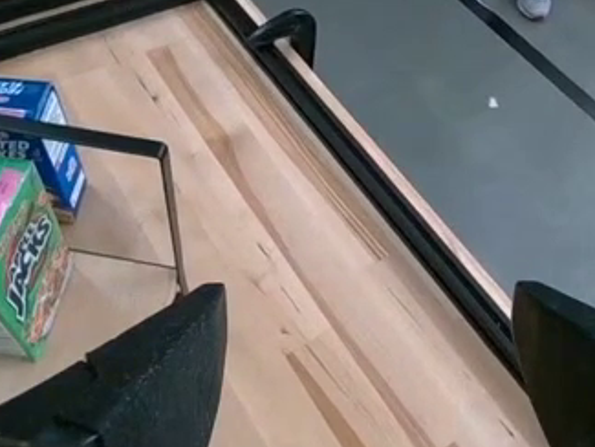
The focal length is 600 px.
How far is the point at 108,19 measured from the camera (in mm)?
628

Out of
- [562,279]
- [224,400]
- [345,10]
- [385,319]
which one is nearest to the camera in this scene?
[224,400]

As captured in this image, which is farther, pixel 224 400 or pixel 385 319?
pixel 385 319

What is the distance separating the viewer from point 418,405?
440mm

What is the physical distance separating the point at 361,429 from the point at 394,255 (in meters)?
0.148

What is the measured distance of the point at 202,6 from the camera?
665 millimetres

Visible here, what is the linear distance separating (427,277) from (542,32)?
1.816m

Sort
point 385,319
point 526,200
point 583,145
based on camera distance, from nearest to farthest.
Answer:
point 385,319, point 526,200, point 583,145

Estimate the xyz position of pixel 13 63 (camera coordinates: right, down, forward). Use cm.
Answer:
(-28.1, -15.9, 59.6)

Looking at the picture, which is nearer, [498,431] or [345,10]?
[498,431]

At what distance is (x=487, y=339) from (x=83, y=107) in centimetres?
42.0

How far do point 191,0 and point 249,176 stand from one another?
0.255 metres

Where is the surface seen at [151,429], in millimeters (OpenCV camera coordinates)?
(-17, 24, 71)

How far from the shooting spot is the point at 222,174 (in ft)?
1.771

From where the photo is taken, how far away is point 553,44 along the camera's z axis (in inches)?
77.51

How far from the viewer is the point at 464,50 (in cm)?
191.6

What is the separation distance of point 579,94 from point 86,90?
5.559 ft

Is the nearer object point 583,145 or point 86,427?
point 86,427

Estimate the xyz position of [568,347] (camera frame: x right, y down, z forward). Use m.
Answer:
(0.039, 0.018, 0.084)

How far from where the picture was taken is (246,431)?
42.2 cm

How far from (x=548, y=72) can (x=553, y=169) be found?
1.357ft

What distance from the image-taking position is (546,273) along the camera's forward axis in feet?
4.877

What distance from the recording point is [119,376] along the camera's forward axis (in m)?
0.071
